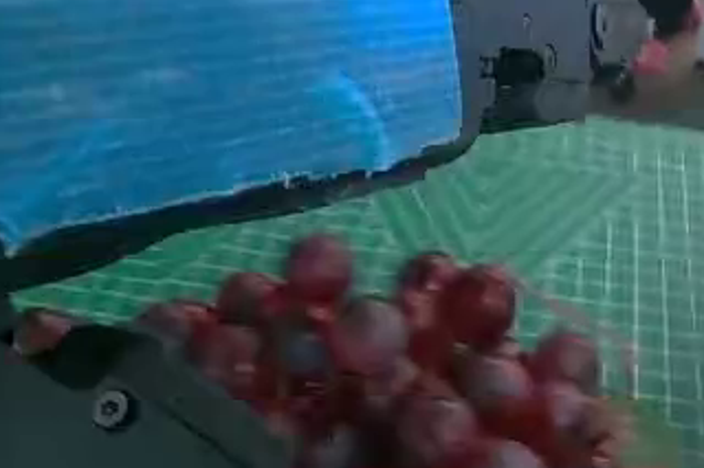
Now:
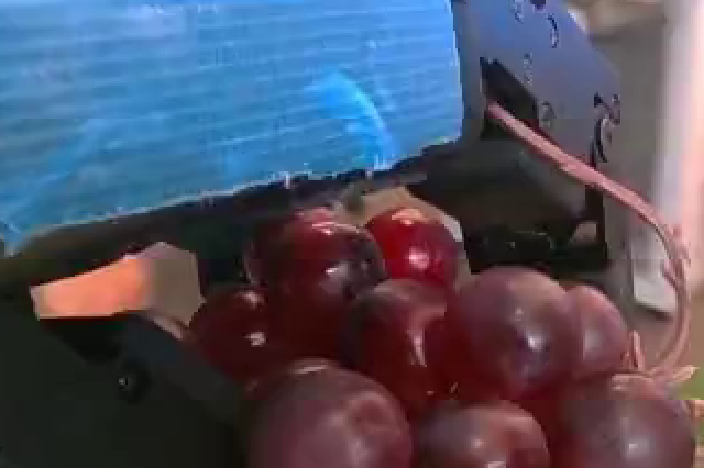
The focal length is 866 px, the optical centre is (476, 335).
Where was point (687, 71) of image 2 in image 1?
out of view
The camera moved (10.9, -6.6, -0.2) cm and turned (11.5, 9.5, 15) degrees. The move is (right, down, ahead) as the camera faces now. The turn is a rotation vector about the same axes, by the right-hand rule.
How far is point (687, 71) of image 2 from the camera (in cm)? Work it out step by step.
Match in image 1: out of view, so can't triangulate
Estimated depth ≈ 160.3 cm
